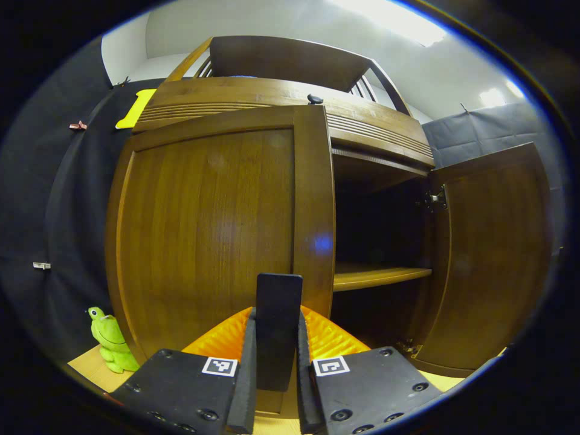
Would pixel 275,342 be farther from the viewpoint than pixel 357,151?
=> No.
What is the Euclidean distance between pixel 389,243 and pixel 275,342, in centimeters? Reply in plain English.
=> The estimated distance from pixel 275,342 to pixel 389,243 is 43.2 cm.
From this vantage point, how far off is pixel 193,357, in centimeters? Reply in plain English.
=> From where the picture was taken, pixel 193,357 is about 5.9 cm away.
Based on this photo, what's the distance between pixel 357,151 and pixel 238,348, in centimeters? Reply in plain English.
=> Between pixel 357,151 and pixel 238,348, the distance is 29.9 cm.
Guess how far pixel 389,243 is from the lens. Answer in centimeters. Reply in plain English.
=> The distance from the camera to pixel 389,243 comes out to 44.6 cm.
